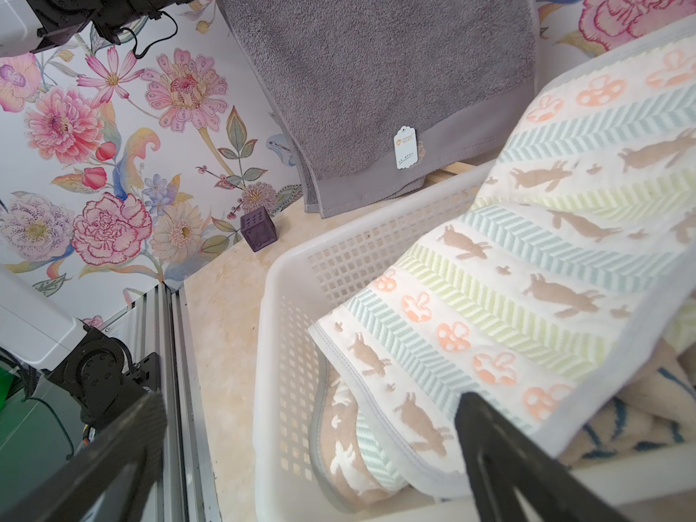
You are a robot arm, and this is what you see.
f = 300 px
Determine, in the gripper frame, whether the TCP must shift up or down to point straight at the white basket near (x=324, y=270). Down.
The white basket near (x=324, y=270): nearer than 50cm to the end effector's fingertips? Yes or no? Yes.
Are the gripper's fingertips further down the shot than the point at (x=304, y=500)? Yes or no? No.
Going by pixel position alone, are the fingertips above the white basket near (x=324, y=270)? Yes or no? No.
